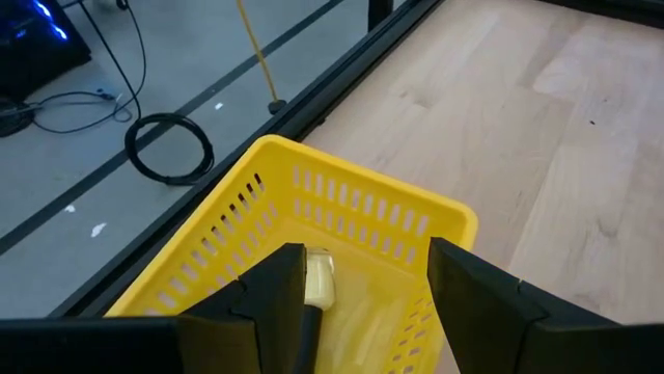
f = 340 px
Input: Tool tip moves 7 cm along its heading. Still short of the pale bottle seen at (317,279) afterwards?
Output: No
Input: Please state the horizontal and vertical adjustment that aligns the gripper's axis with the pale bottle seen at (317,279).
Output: 1.9 cm left / 4.4 cm down
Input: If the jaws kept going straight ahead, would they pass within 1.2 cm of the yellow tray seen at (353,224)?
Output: No
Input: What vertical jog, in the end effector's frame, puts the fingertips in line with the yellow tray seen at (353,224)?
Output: 2.4 cm down
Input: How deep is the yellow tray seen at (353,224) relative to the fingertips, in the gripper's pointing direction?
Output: 6.8 cm
